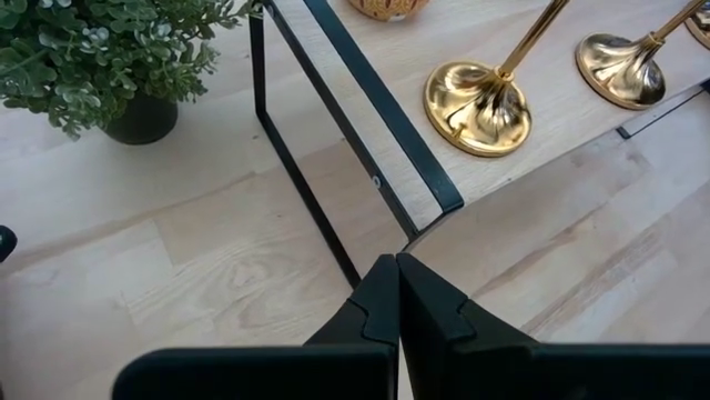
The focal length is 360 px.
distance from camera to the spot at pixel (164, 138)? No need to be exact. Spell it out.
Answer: thirty-three centimetres
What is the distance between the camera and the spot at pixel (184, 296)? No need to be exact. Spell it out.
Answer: twenty-eight centimetres
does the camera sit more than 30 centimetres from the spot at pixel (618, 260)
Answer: yes
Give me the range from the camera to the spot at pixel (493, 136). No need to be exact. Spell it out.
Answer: twenty centimetres
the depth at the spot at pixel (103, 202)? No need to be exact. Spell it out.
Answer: thirty centimetres
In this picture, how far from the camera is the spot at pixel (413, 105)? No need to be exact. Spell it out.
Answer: twenty-one centimetres
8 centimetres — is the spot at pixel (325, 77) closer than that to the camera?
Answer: no
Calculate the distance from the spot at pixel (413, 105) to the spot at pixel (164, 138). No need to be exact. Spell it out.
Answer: twenty-four centimetres
